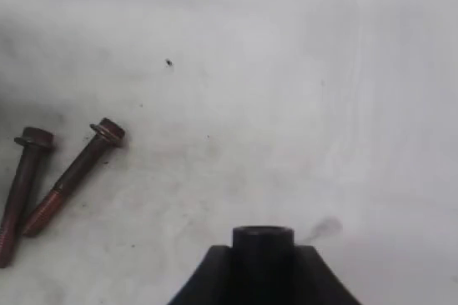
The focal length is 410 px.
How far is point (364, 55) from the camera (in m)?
0.28
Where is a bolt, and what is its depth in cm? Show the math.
Location: (109, 133)
Edges: (26, 221), (115, 124)
Size in pixels = sqrt((115 - 26)^2 + (221 - 124)^2) = 132 px
Physical size: about 6.9 cm
Distance = focal length * physical size / size in pixels = 410 * 6.9 / 132 = 21.4 cm
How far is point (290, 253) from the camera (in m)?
0.11
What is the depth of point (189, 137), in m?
0.25
